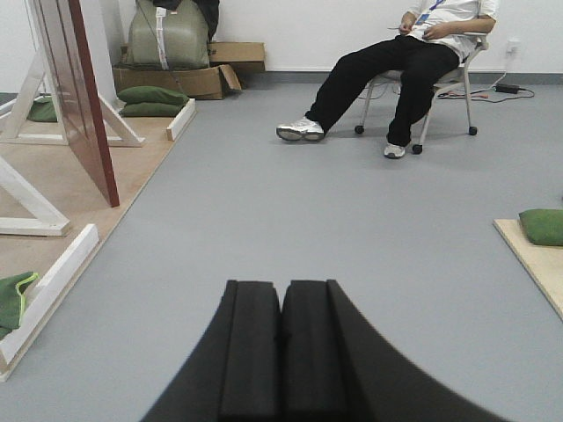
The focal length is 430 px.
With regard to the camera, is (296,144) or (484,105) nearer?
(296,144)

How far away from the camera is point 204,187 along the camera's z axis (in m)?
2.156

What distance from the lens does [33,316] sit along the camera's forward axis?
1.306 metres

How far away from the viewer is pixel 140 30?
3.281m

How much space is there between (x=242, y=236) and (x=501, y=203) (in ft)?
3.908

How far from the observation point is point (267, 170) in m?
2.328

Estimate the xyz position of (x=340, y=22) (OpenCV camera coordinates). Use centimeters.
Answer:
(50.0, -146.4, 365.9)

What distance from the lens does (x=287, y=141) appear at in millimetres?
2695

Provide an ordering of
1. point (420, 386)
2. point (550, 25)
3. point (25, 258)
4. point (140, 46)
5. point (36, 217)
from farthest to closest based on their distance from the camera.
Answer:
point (550, 25) → point (140, 46) → point (36, 217) → point (25, 258) → point (420, 386)

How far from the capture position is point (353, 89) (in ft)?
8.581

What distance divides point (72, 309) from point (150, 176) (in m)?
0.961

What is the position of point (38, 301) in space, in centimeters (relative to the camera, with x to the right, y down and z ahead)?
(-72.7, 31.2, 132.6)

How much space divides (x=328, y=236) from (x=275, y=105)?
1816 millimetres

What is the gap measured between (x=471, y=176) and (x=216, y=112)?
1.801 metres

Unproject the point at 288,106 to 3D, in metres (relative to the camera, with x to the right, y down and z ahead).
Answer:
(0.062, -0.696, 3.328)

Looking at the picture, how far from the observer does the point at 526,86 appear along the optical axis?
3.803 meters

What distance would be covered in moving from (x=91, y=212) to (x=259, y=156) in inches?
37.89

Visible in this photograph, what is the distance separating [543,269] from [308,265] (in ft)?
2.701

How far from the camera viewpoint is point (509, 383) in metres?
1.162

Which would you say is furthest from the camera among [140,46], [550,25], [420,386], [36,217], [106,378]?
[550,25]

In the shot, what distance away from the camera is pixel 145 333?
1313 millimetres

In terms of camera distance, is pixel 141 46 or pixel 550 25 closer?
pixel 141 46

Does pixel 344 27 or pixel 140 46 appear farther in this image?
pixel 344 27
